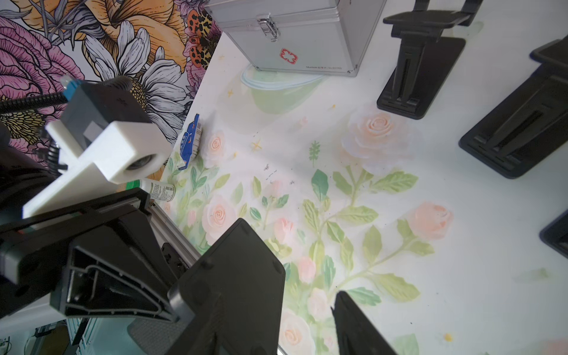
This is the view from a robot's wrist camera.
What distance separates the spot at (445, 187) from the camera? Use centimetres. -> 26.3cm, roughly.
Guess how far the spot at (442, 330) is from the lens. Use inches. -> Its depth is about 9.4in.
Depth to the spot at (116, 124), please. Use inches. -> Around 4.2in.
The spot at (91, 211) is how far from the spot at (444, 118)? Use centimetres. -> approx 40.4cm
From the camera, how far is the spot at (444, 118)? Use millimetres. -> Roughly 278mm.
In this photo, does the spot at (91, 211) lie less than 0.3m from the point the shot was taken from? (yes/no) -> Yes.
